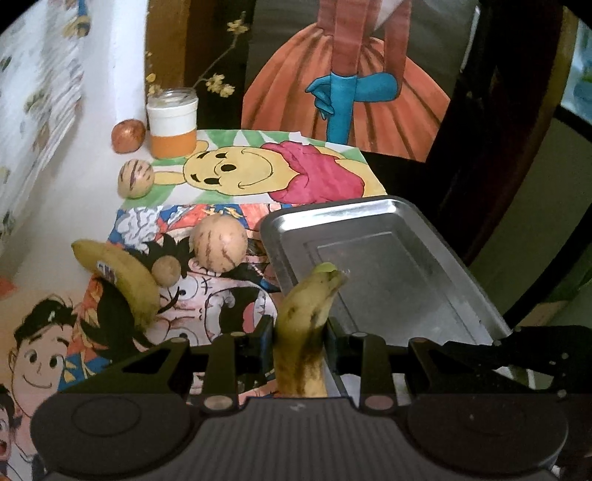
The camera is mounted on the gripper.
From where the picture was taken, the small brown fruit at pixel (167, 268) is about 217 millimeters away.
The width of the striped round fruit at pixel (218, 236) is 48 millimeters.
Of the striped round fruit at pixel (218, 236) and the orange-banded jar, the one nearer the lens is the striped round fruit.
